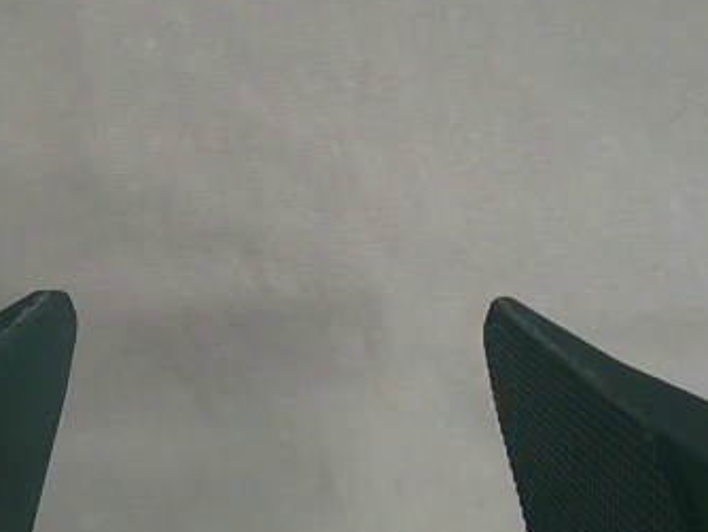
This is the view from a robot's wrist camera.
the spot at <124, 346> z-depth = 8.0 inches
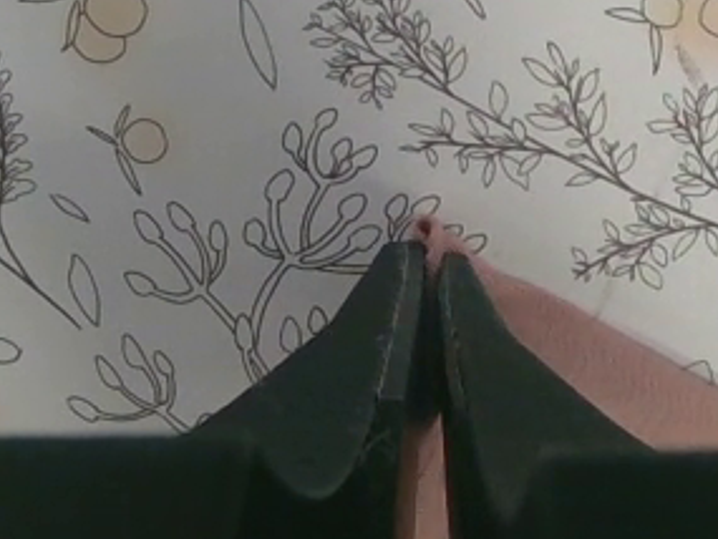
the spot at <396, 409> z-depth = 3.5 inches
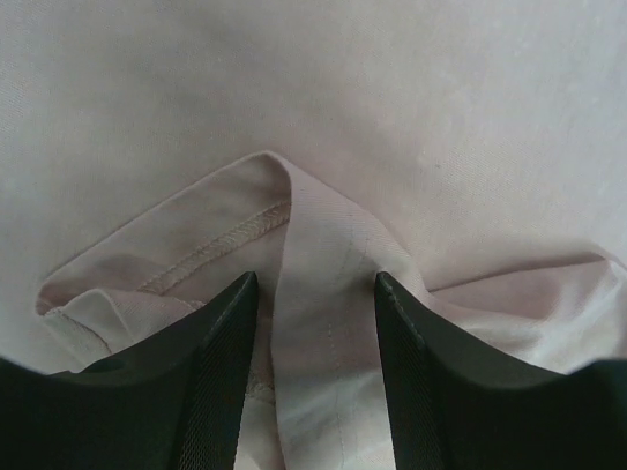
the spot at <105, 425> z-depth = 2.0 inches
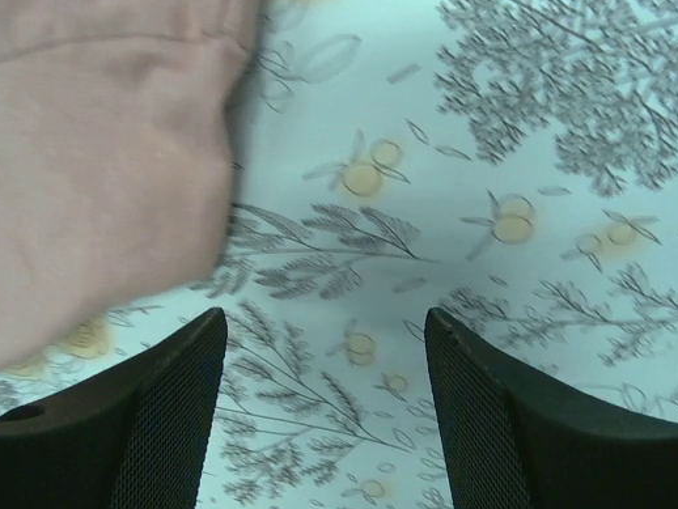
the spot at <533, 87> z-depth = 5.5 inches
